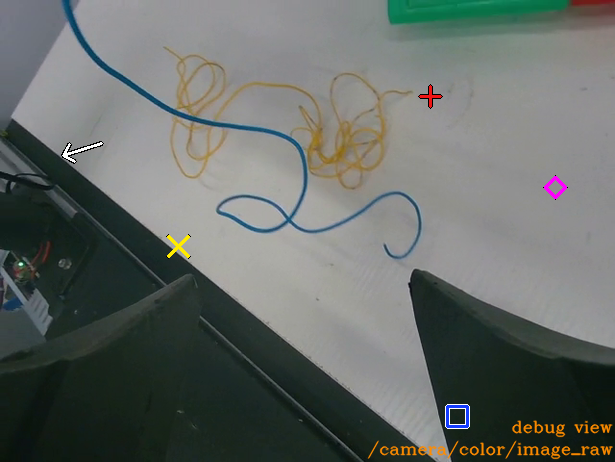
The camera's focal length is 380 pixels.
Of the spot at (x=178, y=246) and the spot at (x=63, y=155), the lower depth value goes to the spot at (x=178, y=246).
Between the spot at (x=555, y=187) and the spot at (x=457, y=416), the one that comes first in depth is the spot at (x=457, y=416).
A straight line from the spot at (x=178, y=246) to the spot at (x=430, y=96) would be 26 centimetres long.
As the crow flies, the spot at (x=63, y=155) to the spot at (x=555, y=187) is 54 centimetres.
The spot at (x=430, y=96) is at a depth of 29 centimetres.
